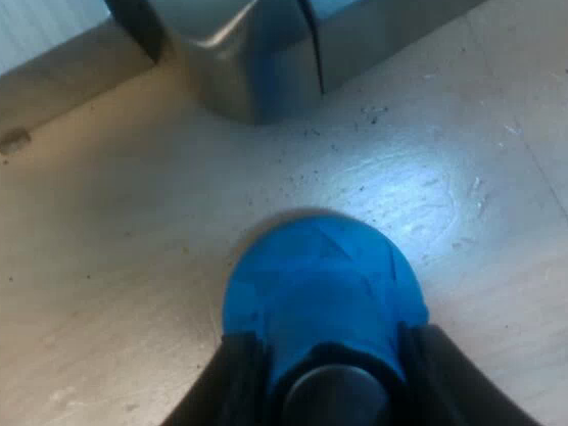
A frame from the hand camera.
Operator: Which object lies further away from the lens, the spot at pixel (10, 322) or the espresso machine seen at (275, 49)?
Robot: The spot at pixel (10, 322)
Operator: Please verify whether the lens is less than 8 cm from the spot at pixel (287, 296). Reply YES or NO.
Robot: NO
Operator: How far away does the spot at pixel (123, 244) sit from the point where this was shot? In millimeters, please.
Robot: 160 mm
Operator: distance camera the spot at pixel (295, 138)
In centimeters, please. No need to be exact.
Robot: 16 cm
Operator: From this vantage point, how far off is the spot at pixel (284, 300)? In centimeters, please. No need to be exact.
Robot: 12 cm
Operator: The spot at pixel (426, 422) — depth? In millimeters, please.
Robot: 81 mm
